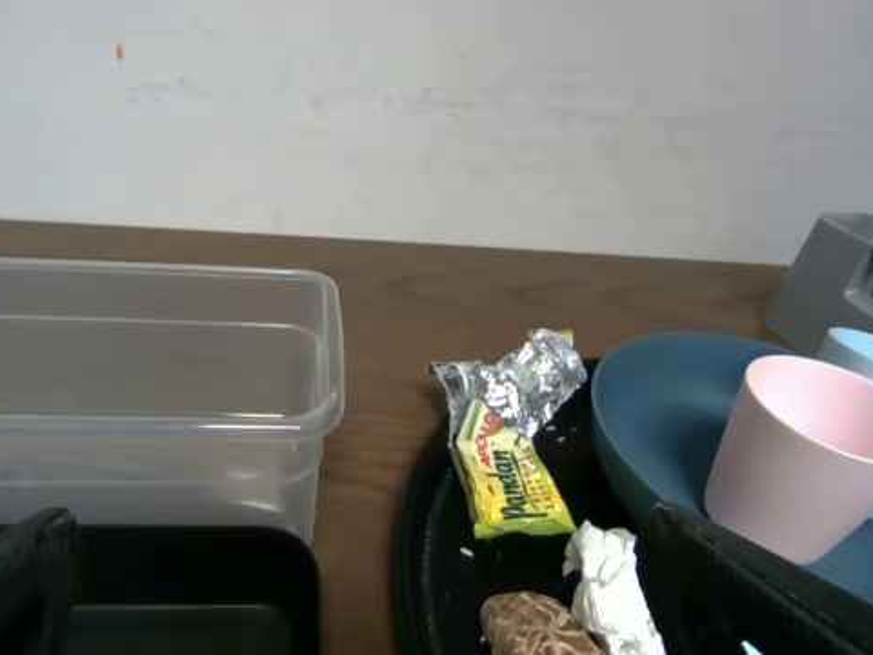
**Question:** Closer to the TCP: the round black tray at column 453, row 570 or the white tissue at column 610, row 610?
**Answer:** the white tissue

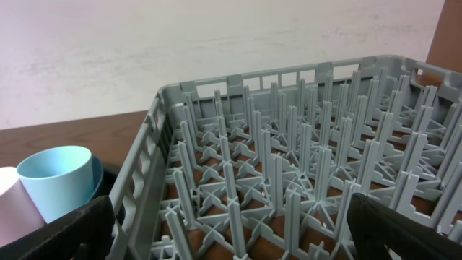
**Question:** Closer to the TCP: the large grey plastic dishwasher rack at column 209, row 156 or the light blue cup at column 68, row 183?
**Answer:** the light blue cup

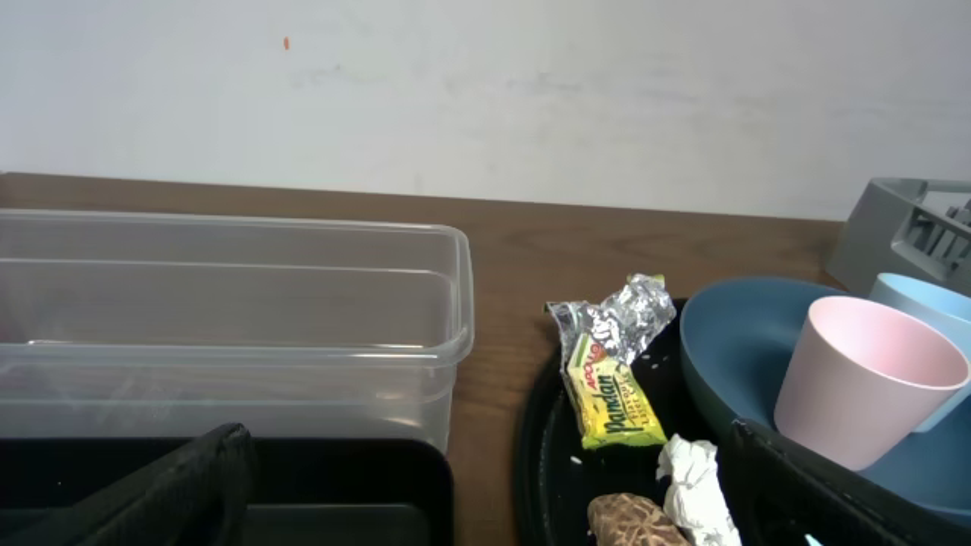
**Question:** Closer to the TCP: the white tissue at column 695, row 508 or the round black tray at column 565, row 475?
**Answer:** the white tissue

